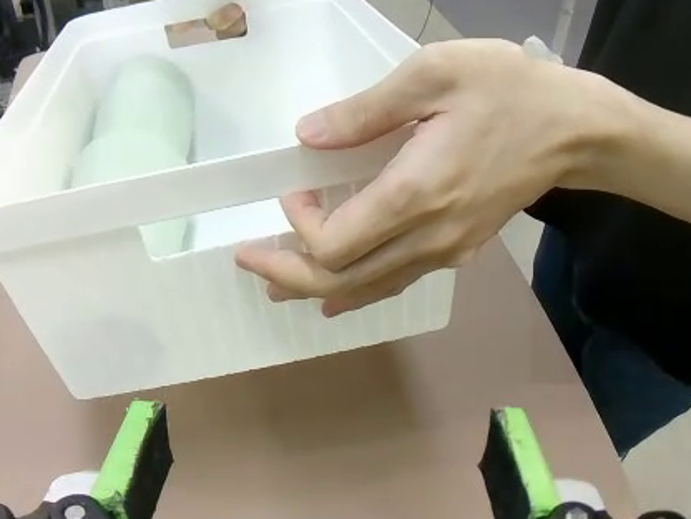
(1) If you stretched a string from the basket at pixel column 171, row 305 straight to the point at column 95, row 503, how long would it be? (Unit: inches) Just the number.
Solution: 9.3
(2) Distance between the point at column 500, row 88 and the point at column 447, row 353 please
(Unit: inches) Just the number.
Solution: 14.9
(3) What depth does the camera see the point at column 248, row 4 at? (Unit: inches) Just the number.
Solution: 21.2
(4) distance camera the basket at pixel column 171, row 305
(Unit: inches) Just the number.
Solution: 12.6
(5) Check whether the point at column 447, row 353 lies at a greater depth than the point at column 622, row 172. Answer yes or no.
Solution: yes
